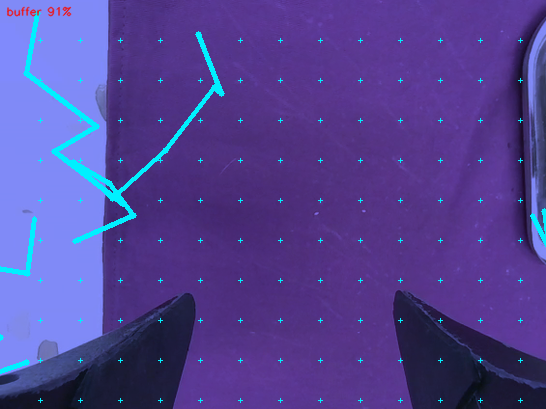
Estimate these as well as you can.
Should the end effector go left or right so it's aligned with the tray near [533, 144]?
right
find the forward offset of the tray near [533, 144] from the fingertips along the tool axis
4.3 inches
